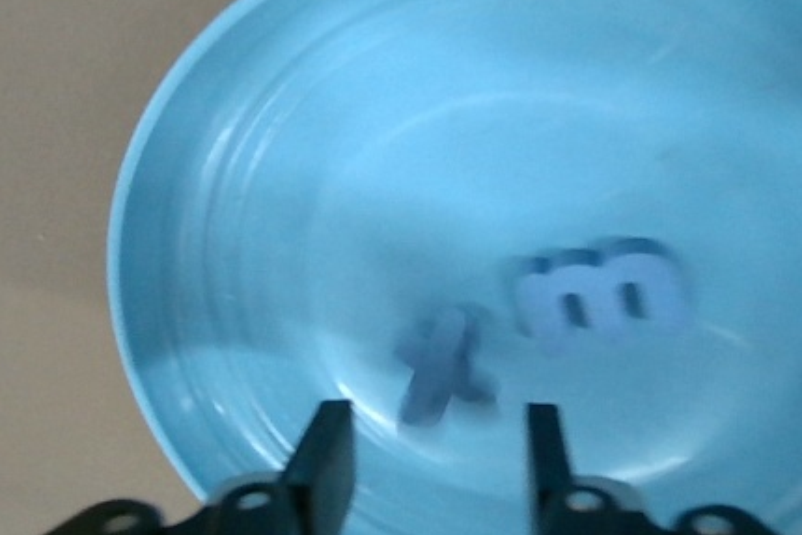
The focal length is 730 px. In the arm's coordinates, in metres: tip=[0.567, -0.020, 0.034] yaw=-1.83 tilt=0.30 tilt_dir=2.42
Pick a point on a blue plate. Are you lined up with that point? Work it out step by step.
Blue plate: pixel (506, 155)
Where the gripper would land: (456, 395)
Gap right in the image ~ 0.014 m
Gap up in the image ~ 0.065 m
Image right, in the arm's axes = (cos(yaw), sin(yaw)) = (cos(-1.83), sin(-1.83)) = (-0.256, -0.967)
Image up, in the arm's axes = (-sin(yaw), cos(yaw)) = (0.967, -0.256)
Move = gap right * image right + gap up * image up = 0.014 * (-0.256, -0.967) + 0.065 * (0.967, -0.256) = (0.059, -0.030) m
Goal = tip + move = (0.567, -0.020) + (0.059, -0.030) = (0.626, -0.050) m
Length of the move = sqrt(0.059**2 + (-0.030)**2) = 0.066 m
Lined up (within 0.02 m)? 0.066 >= 0.02, so no
